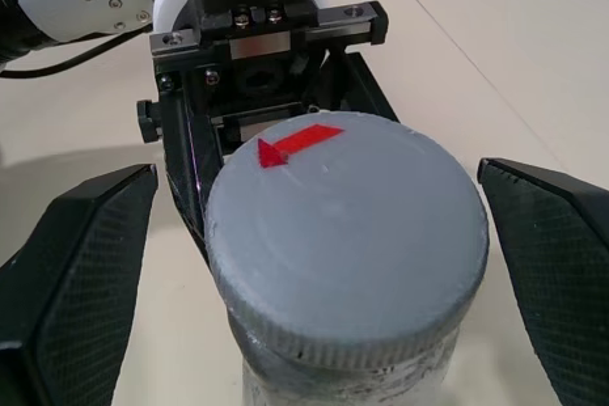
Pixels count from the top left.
The span of the grey lid from edge to edge is two inches.
